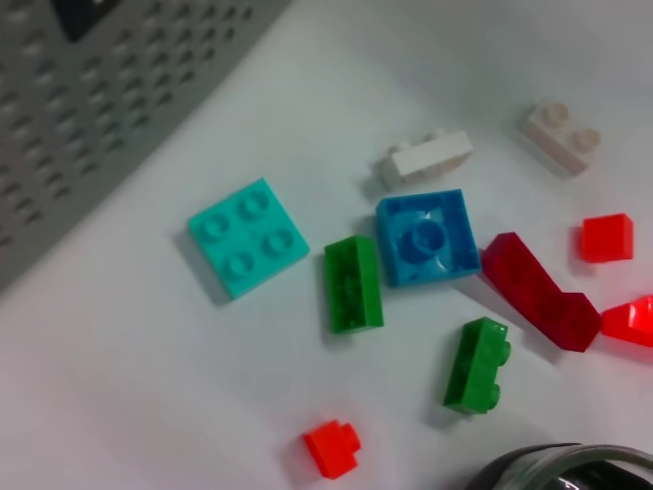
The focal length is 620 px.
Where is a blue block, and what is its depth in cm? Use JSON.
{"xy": [248, 239], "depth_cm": 21.2}
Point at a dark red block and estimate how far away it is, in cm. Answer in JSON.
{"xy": [565, 316], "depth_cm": 22.7}
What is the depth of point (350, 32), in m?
0.25
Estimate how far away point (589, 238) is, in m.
0.24
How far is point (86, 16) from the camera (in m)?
0.13
